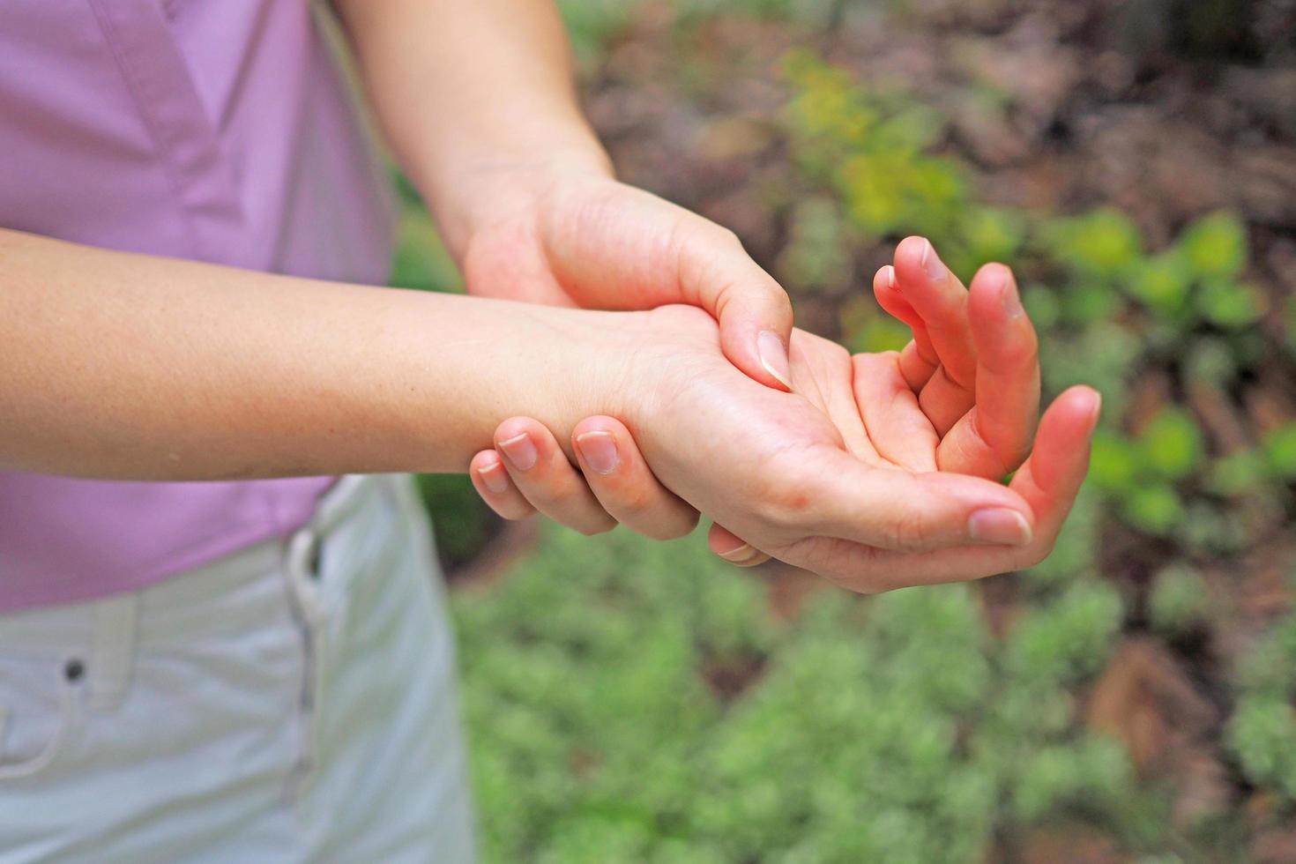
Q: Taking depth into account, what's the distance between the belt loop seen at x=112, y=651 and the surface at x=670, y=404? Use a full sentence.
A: The real-world distance between the belt loop seen at x=112, y=651 and the surface at x=670, y=404 is approximately 27.8 centimetres.
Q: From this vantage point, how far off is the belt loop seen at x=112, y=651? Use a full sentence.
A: Seen from the camera, the belt loop seen at x=112, y=651 lies at a depth of 76.7 centimetres.
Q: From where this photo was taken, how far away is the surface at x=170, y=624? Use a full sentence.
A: In camera coordinates, the surface at x=170, y=624 has a depth of 78.4 centimetres.
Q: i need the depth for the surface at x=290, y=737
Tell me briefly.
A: The surface at x=290, y=737 is at a depth of 84.3 centimetres.
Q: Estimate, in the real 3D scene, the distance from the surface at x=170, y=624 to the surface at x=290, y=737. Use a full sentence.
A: The direct distance between the surface at x=170, y=624 and the surface at x=290, y=737 works out to 9.7 centimetres.
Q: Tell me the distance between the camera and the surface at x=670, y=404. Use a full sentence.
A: The camera sees the surface at x=670, y=404 at a depth of 75.1 centimetres.
